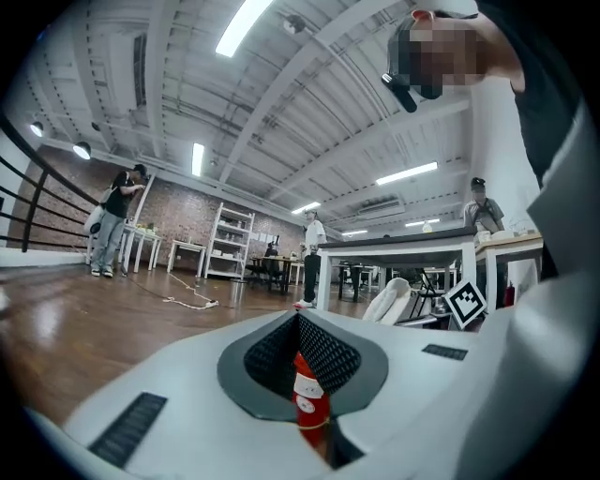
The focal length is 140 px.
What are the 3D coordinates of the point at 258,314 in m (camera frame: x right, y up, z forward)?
(-0.447, -0.875, 1.461)

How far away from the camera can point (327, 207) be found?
4.790 metres

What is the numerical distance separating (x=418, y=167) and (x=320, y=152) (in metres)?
1.936

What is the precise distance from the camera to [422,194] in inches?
134.00

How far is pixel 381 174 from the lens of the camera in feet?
10.102

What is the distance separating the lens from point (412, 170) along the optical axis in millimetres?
1974

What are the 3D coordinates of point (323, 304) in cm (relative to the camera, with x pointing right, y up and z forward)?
(14.6, -37.2, 73.9)

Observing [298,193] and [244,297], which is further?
[298,193]

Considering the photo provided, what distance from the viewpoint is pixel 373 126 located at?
72.79 inches

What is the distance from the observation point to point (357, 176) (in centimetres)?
333.2

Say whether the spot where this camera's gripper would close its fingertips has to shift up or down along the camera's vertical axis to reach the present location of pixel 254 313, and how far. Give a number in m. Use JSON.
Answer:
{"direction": "down", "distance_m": 0.814}

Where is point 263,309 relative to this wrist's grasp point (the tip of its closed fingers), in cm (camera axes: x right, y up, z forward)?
(-43.5, -86.2, 154.2)

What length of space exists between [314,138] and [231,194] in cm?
303.2

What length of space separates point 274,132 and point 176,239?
138.93 inches

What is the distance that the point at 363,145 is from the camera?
210.0cm

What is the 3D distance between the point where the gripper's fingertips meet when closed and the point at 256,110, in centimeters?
248.5

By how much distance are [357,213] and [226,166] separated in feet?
14.983

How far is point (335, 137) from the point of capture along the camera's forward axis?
2.301m

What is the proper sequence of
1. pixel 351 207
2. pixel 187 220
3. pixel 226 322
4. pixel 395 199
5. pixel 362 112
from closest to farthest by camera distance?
pixel 226 322
pixel 362 112
pixel 187 220
pixel 395 199
pixel 351 207

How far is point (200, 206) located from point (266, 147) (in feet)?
8.293

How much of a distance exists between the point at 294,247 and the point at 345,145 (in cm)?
404.9

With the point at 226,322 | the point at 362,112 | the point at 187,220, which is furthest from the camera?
the point at 187,220

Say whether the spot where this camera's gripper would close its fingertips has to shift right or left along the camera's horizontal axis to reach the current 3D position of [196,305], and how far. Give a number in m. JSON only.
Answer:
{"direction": "left", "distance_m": 1.147}

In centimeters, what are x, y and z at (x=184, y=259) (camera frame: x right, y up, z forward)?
(-303.6, -57.9, 317.8)

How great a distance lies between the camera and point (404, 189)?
3417mm

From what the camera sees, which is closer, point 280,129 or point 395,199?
point 280,129

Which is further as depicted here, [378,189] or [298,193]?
[298,193]
